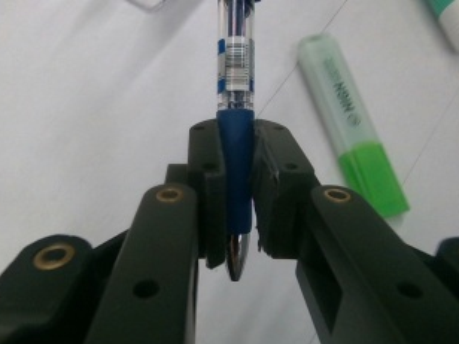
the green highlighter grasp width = 2.2cm
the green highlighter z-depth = 17.2cm
